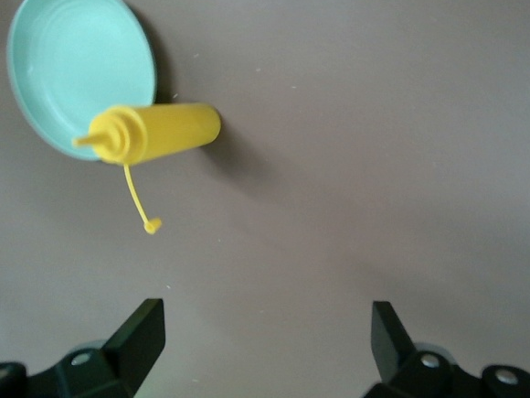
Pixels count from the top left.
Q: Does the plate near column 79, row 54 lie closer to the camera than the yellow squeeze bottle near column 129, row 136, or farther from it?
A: farther
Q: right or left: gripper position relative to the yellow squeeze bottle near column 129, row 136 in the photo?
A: right
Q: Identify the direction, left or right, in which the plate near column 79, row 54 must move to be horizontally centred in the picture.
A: right
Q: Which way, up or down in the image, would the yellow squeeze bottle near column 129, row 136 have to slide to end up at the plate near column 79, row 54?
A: up
